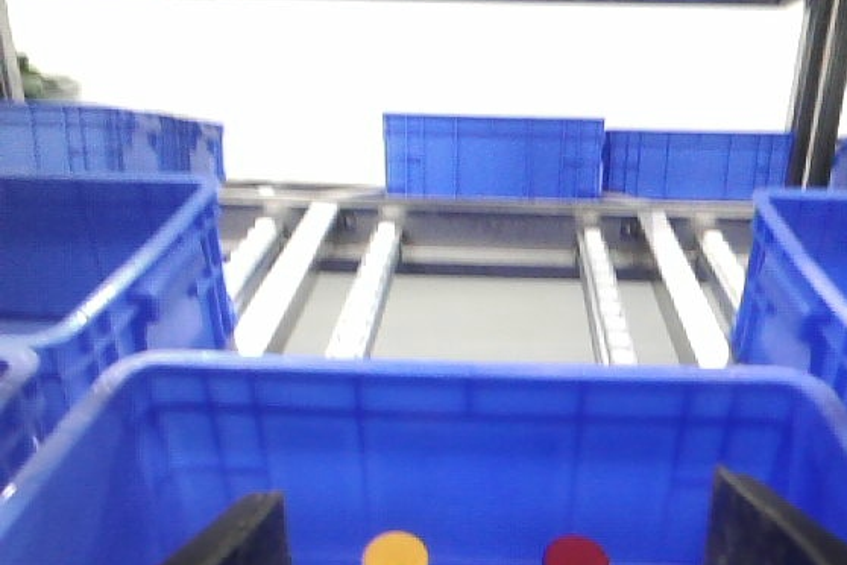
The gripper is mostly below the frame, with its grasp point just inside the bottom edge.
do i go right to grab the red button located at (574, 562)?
yes
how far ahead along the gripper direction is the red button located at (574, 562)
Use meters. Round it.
0.27 meters
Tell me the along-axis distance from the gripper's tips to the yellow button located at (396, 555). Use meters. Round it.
0.27 meters
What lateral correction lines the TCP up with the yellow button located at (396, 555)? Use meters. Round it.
left: 0.05 meters
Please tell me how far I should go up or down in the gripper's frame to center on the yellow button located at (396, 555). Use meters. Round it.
down: 0.21 meters
